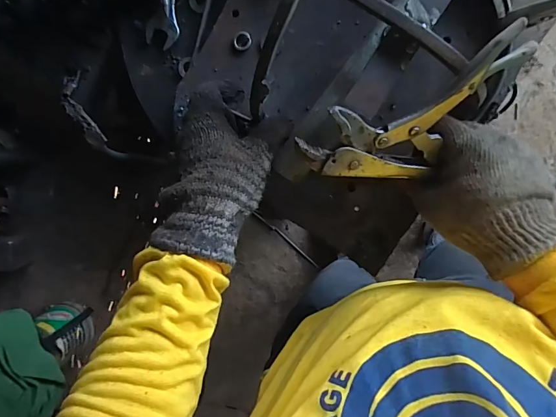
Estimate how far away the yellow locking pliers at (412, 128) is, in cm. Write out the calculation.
Edges: (304, 156), (537, 45)
Physical size parallel to the image plane: about 19.5 cm
Size in the image = sqrt((537 - 304)^2 + (156 - 45)^2) = 258 px
Focal length: about 390 px
Depth = focal length * physical size / size in the image = 390 * 19.5 / 258 = 29.5 cm
